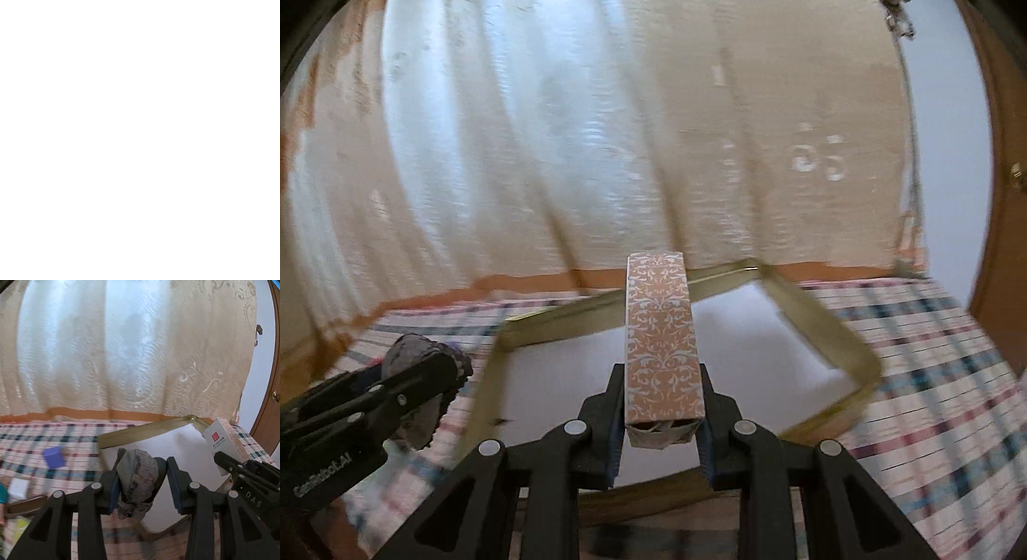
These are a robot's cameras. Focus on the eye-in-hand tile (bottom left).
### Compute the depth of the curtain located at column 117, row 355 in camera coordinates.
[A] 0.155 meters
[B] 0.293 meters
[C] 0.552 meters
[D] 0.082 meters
B

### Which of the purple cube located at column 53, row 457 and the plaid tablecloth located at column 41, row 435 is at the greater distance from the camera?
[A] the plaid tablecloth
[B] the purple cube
A

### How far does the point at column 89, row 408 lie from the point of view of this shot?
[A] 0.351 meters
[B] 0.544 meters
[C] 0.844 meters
A

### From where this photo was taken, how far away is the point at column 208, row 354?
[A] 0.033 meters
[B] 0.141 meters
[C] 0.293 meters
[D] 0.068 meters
C

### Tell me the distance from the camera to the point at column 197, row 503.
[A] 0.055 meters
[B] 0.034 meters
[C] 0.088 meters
A

